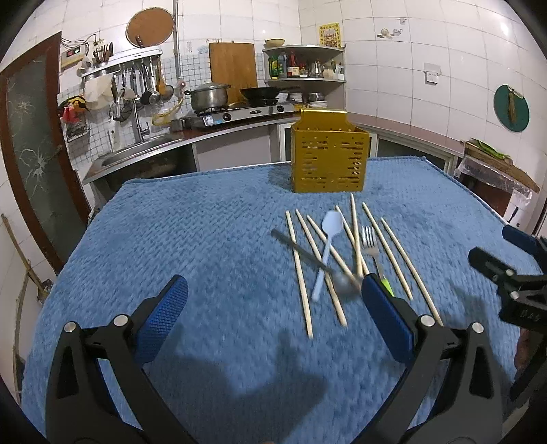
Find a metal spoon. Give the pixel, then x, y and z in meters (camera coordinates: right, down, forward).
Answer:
(316, 261), at (0.054, 0.054, 0.255)

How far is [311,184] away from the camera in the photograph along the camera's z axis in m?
0.414

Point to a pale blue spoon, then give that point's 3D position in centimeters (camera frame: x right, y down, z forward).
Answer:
(327, 244), at (7.4, 3.6, 28.0)

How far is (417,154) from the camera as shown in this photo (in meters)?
0.967

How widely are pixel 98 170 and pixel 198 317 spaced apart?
103.4 centimetres

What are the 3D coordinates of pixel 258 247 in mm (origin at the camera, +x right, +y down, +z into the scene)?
(-20, 41, 297)

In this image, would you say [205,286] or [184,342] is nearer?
[184,342]

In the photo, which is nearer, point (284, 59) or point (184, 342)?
point (184, 342)

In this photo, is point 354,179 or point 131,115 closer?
point 354,179

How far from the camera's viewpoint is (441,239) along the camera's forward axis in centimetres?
27.9

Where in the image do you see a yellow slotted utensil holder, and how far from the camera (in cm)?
(330, 152), 37.6 cm

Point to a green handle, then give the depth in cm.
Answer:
(374, 254), 26.8 cm

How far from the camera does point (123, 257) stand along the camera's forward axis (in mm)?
277

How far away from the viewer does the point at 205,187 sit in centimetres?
46.7

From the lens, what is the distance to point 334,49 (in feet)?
4.444

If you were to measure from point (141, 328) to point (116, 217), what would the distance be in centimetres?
42.9

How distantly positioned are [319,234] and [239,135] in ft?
3.531

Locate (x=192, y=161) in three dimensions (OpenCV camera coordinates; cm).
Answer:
(-43.6, -30.6, 105.8)

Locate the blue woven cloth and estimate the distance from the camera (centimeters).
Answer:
[191,239], 31.3 centimeters

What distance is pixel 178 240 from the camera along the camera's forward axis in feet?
1.027

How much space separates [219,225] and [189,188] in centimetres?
18.8

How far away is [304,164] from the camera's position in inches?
15.41
